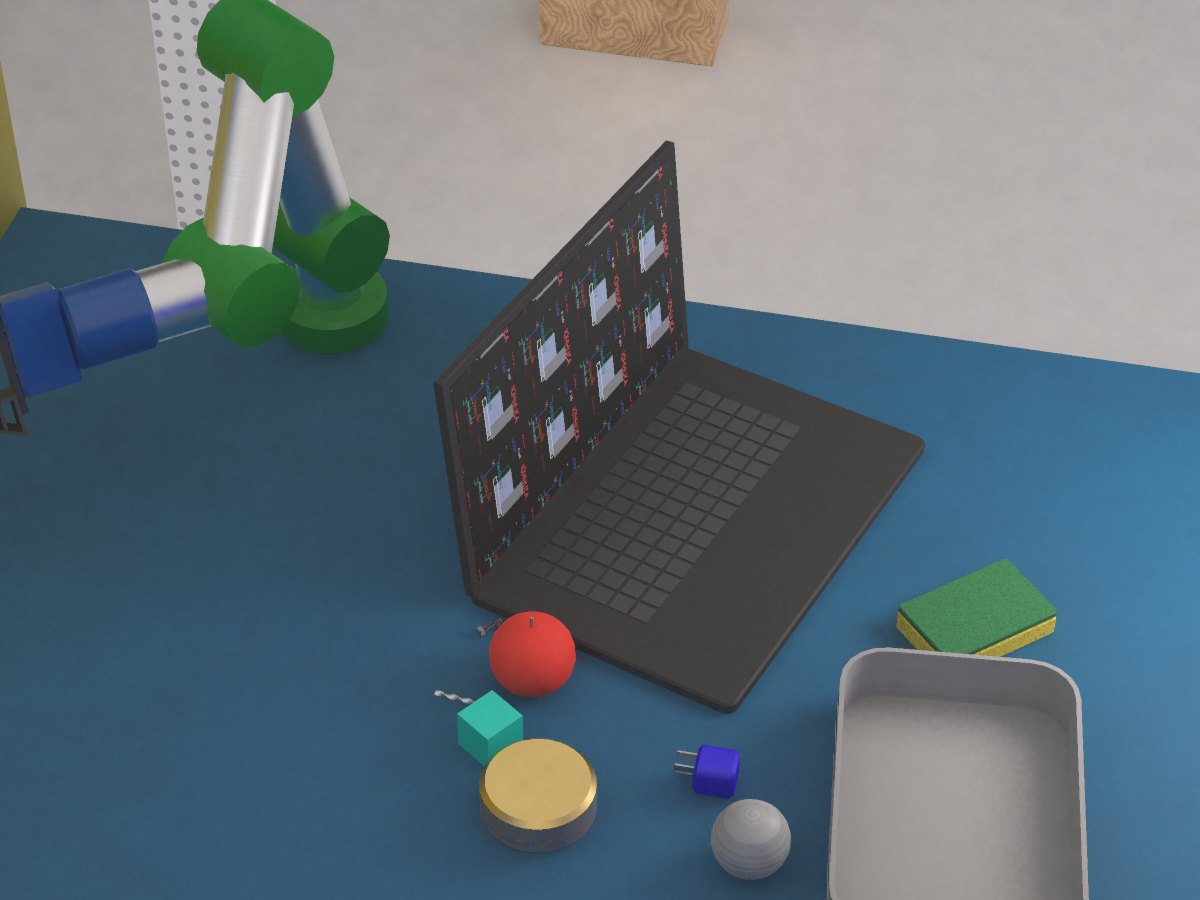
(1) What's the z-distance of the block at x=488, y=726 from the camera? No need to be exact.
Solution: As far as I can tell, the block at x=488, y=726 is 1.9 m from the camera.
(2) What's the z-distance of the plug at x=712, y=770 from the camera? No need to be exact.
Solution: As far as I can tell, the plug at x=712, y=770 is 1.9 m from the camera.
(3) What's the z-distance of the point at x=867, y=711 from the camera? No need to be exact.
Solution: As far as I can tell, the point at x=867, y=711 is 2.0 m from the camera.
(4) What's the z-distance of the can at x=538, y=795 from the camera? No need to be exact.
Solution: As far as I can tell, the can at x=538, y=795 is 1.8 m from the camera.
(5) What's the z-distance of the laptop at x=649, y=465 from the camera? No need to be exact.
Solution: As far as I can tell, the laptop at x=649, y=465 is 2.1 m from the camera.
